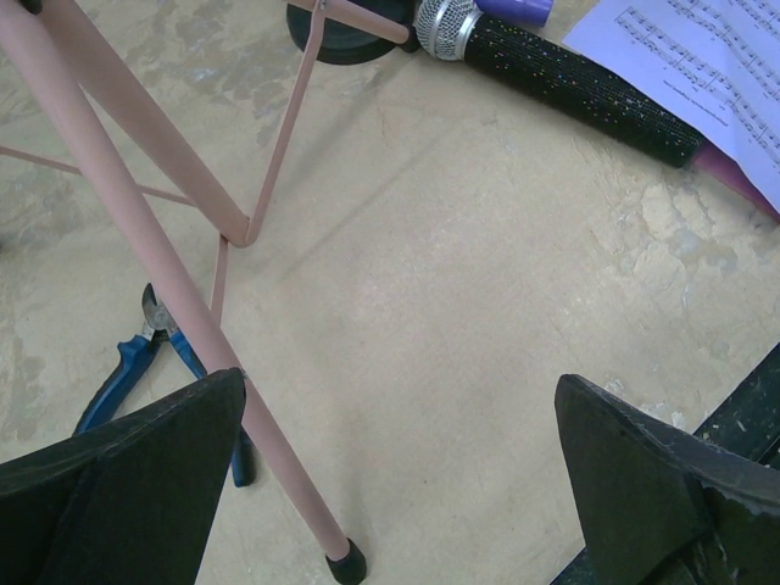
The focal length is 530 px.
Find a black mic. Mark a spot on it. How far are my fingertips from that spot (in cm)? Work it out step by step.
Where the fingertips would meet: at (398, 382), depth ~ 14.8 cm
Black mic: at (462, 35), depth ~ 39.7 cm
Forward = object depth - fingertip depth = 39.7 - 14.8 = 24.9 cm
Right of the fingertips ~ 3.6 cm
Down from the fingertips ~ -22.0 cm
Distance = sqrt(forward**2 + right**2 + down**2) = sqrt(24.9**2 + 3.6**2 + (-22.0)**2) = 33.4 cm
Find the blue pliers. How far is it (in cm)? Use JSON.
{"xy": [139, 350], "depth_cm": 34.5}
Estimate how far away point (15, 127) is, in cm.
43.8
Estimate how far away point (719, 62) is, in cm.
38.0
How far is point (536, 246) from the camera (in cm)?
37.4
